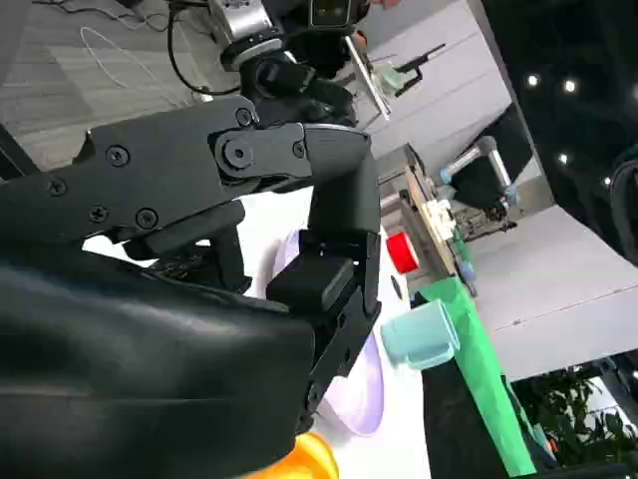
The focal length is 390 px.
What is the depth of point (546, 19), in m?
3.20
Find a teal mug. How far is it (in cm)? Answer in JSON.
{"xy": [421, 336], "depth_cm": 55.3}
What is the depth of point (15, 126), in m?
0.98
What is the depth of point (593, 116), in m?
3.45
